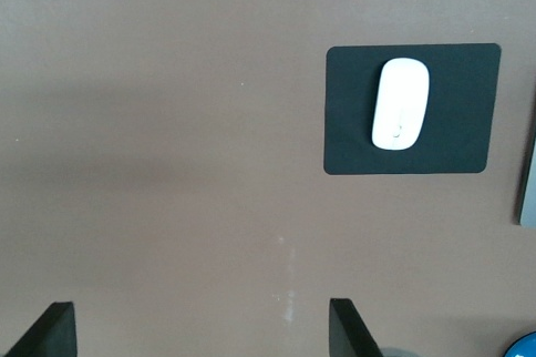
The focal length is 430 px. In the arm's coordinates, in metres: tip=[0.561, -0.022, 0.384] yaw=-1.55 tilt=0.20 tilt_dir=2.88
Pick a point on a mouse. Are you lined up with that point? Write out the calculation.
Mouse: at (403, 84)
Spot straight below the gripper: (240, 107)
Error right in the image ≈ 0.195 m
Error up in the image ≈ 0.029 m
Image right, in the arm's axes = (cos(yaw), sin(yaw)) = (cos(-1.55), sin(-1.55)) = (0.021, -1.000)
Image up, in the arm's axes = (-sin(yaw), cos(yaw)) = (1.000, 0.021)
Move = error right × image right + error up × image up = 0.195 × (0.021, -1.000) + 0.029 × (1.000, 0.021) = (0.033, -0.194) m
New position = tip + move = (0.561, -0.022) + (0.033, -0.194) = (0.594, -0.216) m
Distance to move = √(0.033² + (-0.194)²) = 0.197 m
Lined up (within 0.02 m)? 0.197 ≥ 0.02, so no
